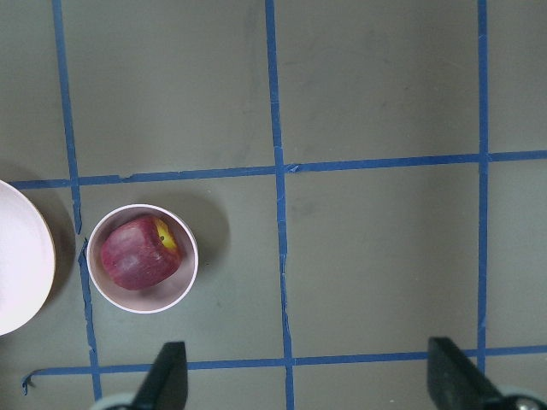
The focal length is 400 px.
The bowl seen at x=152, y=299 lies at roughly 43.9 cm from the camera.
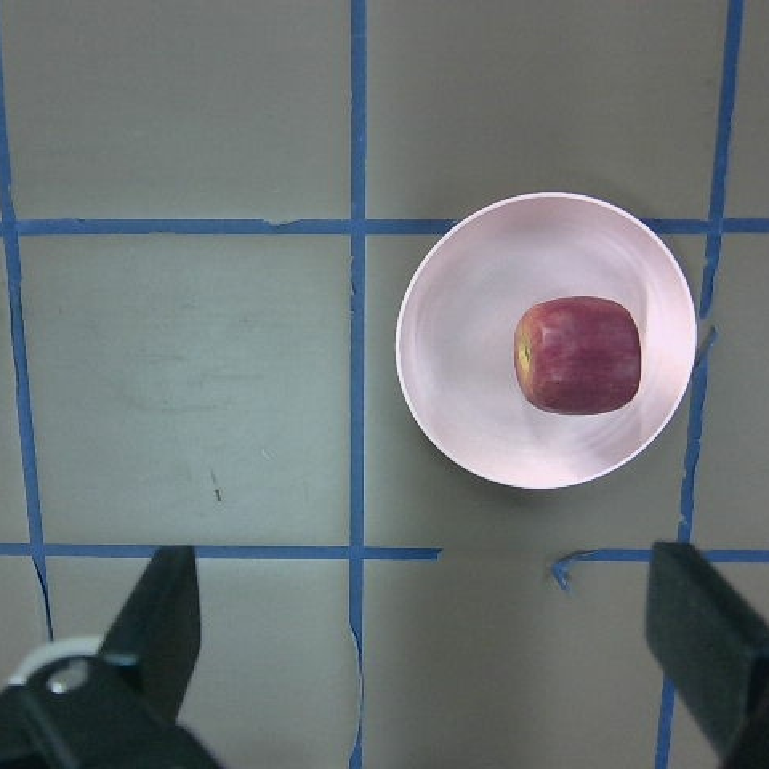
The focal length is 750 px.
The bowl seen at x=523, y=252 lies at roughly 50.0 cm from the camera.
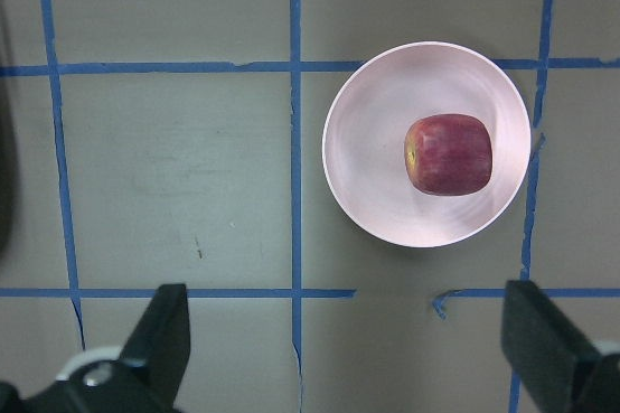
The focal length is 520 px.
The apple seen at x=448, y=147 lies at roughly 44.6 cm from the camera.
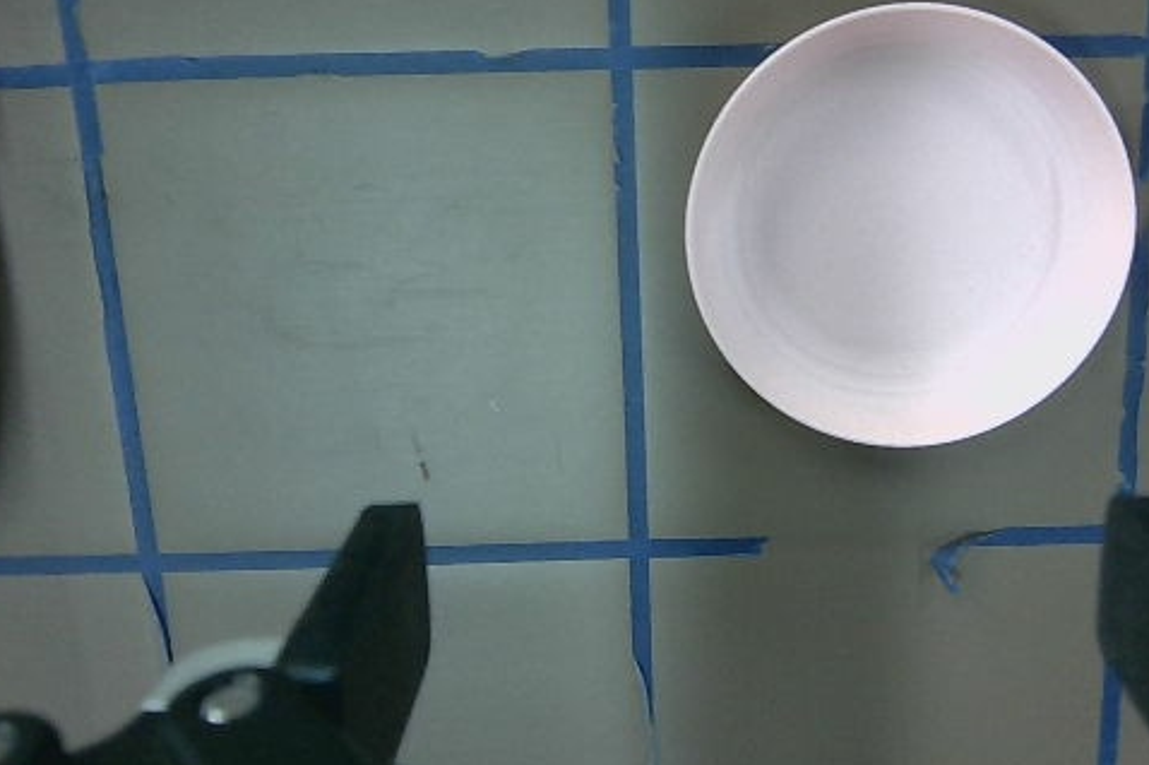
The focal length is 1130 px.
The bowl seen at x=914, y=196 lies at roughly 50.8 cm from the camera.
